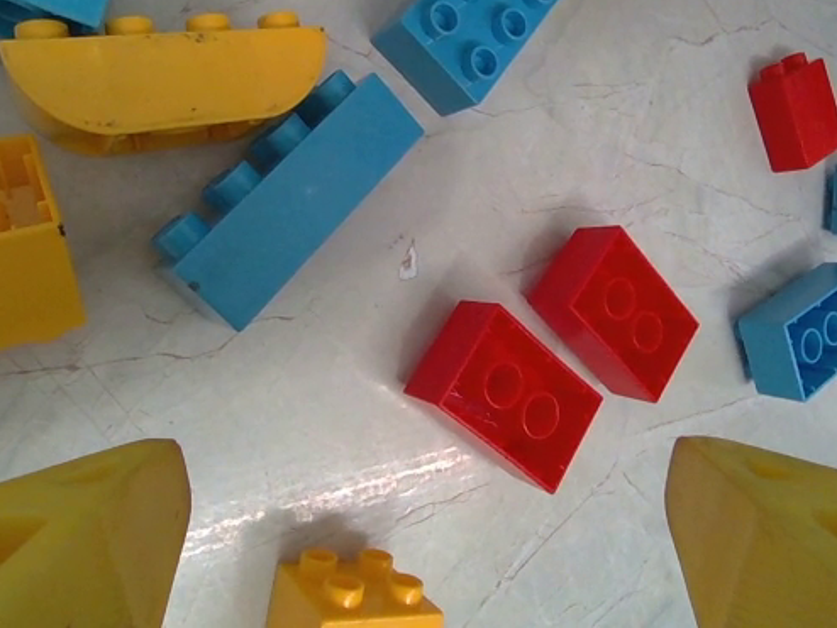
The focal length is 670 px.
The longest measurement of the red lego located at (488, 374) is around 5.2 cm.
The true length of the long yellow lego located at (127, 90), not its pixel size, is 5.8 cm.
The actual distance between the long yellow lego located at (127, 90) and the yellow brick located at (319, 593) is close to 11.9 cm.
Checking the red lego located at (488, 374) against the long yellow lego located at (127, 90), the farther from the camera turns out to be the red lego.
